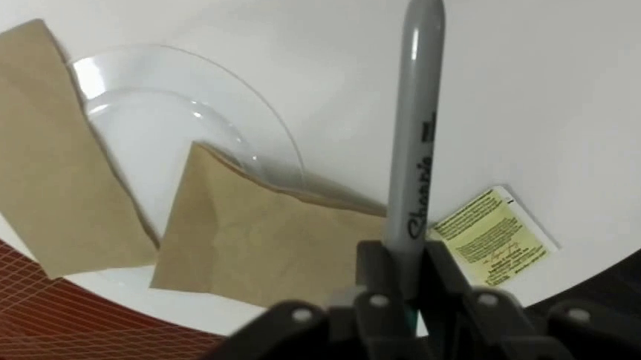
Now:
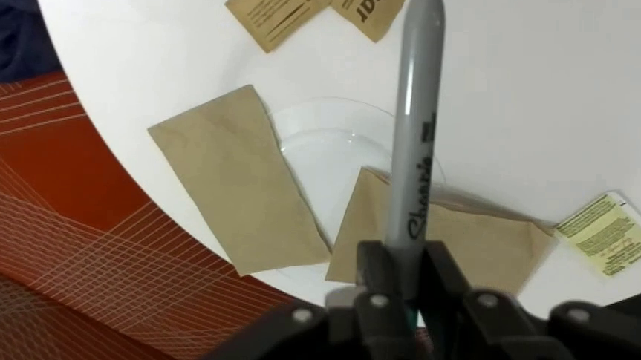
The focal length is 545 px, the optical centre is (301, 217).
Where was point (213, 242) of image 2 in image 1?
[10, 235]
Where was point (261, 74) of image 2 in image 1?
[53, 4]
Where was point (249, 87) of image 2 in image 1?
[39, 22]
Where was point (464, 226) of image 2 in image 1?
[324, 222]
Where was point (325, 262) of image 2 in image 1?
[152, 264]
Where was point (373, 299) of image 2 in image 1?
on the gripper
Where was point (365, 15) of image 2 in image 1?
out of view
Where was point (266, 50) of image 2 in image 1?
out of view
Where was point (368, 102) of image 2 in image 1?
[201, 54]
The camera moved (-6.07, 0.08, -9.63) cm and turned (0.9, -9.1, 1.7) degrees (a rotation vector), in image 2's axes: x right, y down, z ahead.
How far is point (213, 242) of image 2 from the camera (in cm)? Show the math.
In image 1: (10, 235)
Lens distortion: small
With the camera's turn undone = (10, 235) rotated by (-0.9, 9.1, -1.7) degrees = (114, 249)
Parallax in x = 114 - 213 = -99 px
Pixels from centre = 114 - 301 = -187 px
Depth = (focal length · move right - pixels from centre · move ahead) / parallax = (545 · (-6.07) - (-187) · (-9.63)) / (-99) = (-3308.15 - 1800.81) / (-99) = -5108.96 / (-99) = 51.6 cm
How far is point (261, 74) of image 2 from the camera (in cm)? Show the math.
In image 1: (53, 4)
Lens distortion: small
With the camera's turn undone = (53, 4) rotated by (-0.9, 9.1, -1.7) degrees = (147, 31)
Parallax in x = 147 - 261 = -114 px
Pixels from centre = 147 - 301 = -154 px
Depth = (focal length · move right - pixels from centre · move ahead) / parallax = (545 · (-6.07) - (-154) · (-9.63)) / (-114) = (-3308.15 - 1483.02) / (-114) = -4791.17 / (-114) = 42.0 cm
